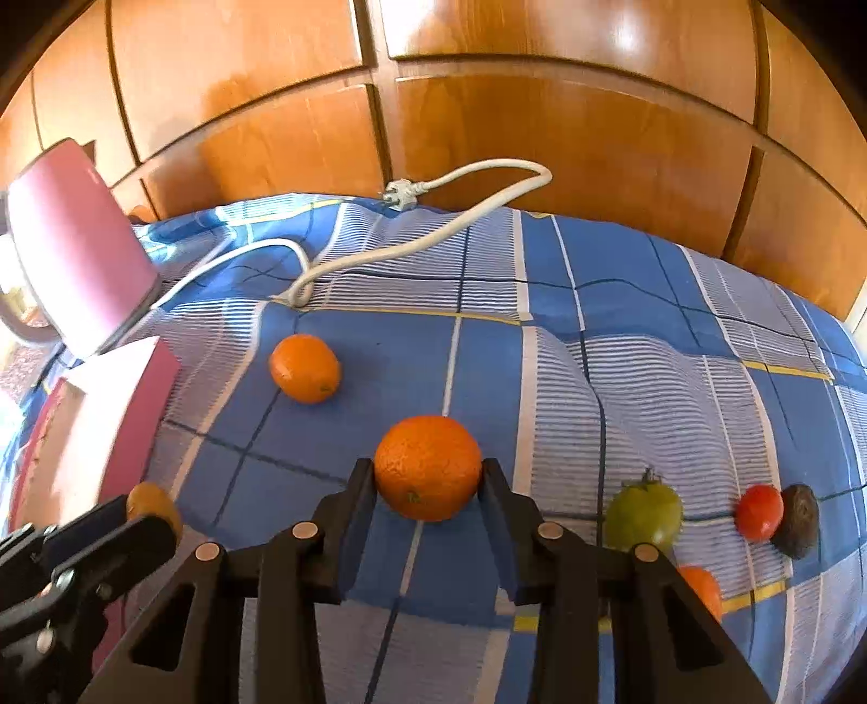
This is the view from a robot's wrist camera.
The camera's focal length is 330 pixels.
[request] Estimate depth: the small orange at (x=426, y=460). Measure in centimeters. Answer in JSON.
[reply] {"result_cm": 10.5}
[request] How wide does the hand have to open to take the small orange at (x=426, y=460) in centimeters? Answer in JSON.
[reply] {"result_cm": 3.6}
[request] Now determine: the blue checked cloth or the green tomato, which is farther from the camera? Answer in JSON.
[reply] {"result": "blue checked cloth"}
